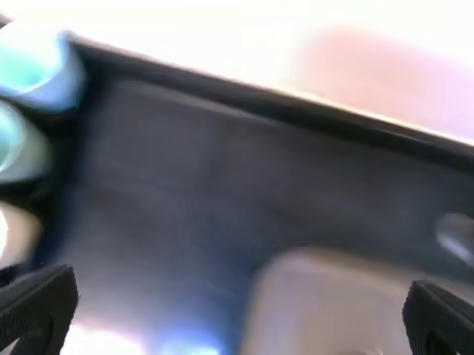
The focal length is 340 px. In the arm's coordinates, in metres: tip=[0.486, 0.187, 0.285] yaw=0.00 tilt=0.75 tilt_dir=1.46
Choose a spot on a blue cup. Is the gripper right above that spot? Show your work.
Blue cup: pixel (24, 65)
Spot straight below the gripper: (236, 235)
Offset right in the picture ≈ -0.195 m
Offset up in the picture ≈ 0.154 m
Picture right, in the arm's axes = (cos(yaw), sin(yaw)) = (cos(0.00), sin(0.00)) = (1.000, 0.000)
Picture up, in the arm's axes = (-sin(yaw), cos(yaw)) = (0.000, 1.000)
Move = offset right · picture right + offset up · picture up = -0.195 · (1.000, 0.000) + 0.154 · (0.000, 1.000) = (-0.195, 0.154) m
New position = tip + move = (0.486, 0.187) + (-0.195, 0.154) = (0.291, 0.341) m
Length of the move = √((-0.195)² + 0.154²) = 0.248 m
Lined up (within 0.02 m)? 0.248 ≥ 0.02, so no
